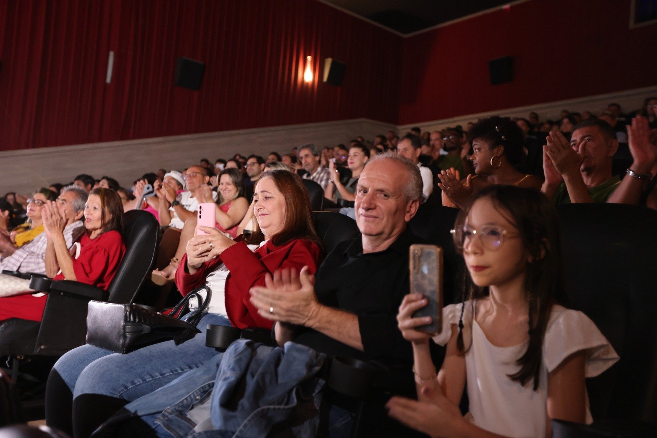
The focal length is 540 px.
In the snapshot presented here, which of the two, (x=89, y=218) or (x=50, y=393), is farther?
(x=89, y=218)

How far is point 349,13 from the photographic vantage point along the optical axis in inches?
434

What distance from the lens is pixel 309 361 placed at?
1.18 metres

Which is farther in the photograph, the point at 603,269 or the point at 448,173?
the point at 448,173

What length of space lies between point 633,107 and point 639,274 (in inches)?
306

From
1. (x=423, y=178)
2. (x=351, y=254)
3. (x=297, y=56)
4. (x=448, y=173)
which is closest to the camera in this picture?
(x=351, y=254)

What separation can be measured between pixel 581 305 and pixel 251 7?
31.4ft

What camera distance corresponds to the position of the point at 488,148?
8.48 ft

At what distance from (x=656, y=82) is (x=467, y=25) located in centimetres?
382

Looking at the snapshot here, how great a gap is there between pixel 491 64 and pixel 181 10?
17.7 ft

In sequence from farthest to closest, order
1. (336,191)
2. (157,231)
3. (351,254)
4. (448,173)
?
(336,191) → (157,231) → (448,173) → (351,254)

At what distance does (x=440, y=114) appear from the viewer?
1077cm

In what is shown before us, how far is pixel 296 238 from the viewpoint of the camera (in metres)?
1.83

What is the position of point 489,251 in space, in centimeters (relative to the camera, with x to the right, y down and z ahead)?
(31, 6, 106)

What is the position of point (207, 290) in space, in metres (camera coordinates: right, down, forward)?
(-0.41, 0.24, 1.84)

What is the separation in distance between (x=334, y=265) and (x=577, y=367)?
746 millimetres

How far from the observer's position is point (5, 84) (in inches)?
299

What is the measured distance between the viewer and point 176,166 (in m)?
9.23

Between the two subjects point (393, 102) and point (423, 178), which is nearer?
point (423, 178)

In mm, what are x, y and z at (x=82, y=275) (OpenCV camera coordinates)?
(-1152, 262, 2541)

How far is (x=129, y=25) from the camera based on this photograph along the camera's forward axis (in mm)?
8539

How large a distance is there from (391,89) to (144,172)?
5.64m

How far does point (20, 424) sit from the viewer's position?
2.48 ft
